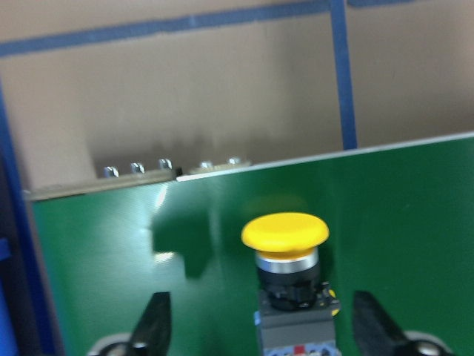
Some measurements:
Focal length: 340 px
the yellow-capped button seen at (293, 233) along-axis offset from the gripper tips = 0.7cm
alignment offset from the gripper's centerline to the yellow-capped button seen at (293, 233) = right 1.4cm / up 3.1cm
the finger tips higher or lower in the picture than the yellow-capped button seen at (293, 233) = lower
